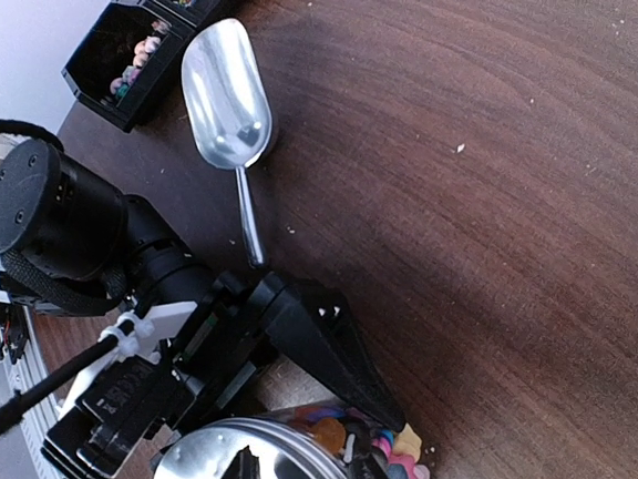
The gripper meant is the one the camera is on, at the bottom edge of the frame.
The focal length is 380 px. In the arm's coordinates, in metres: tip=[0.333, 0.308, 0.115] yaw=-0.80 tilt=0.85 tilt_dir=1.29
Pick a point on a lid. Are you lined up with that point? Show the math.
Lid: pixel (302, 477)
Where the gripper would land, going straight down: (314, 460)
Error right in the picture ~ -0.002 m
Error up in the picture ~ -0.005 m
Picture right, in the arm's axes = (cos(yaw), sin(yaw)) = (cos(-0.80), sin(-0.80)) = (0.697, -0.717)
Picture up, in the arm's axes = (-sin(yaw), cos(yaw)) = (0.717, 0.697)
Move = error right * picture right + error up * picture up = -0.002 * (0.697, -0.717) + (-0.005) * (0.717, 0.697) = (-0.005, -0.002) m
New position = tip + move = (0.333, 0.308) + (-0.005, -0.002) = (0.328, 0.306) m
Length of the move = sqrt((-0.005)**2 + (-0.002)**2) = 0.005 m
Lined up (within 0.02 m)? 0.005 < 0.02, so yes
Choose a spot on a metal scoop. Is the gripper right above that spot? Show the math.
Metal scoop: pixel (223, 91)
Where the gripper would land, going straight down: (314, 460)
Error right in the picture ~ -0.087 m
Error up in the picture ~ 0.211 m
Picture right, in the arm's axes = (cos(yaw), sin(yaw)) = (cos(-0.80), sin(-0.80)) = (0.697, -0.717)
Picture up, in the arm's axes = (-sin(yaw), cos(yaw)) = (0.717, 0.697)
Move = error right * picture right + error up * picture up = -0.087 * (0.697, -0.717) + 0.211 * (0.717, 0.697) = (0.091, 0.209) m
New position = tip + move = (0.333, 0.308) + (0.091, 0.209) = (0.424, 0.517) m
Length of the move = sqrt(0.091**2 + 0.209**2) = 0.228 m
Lined up (within 0.02 m)? 0.228 >= 0.02, so no
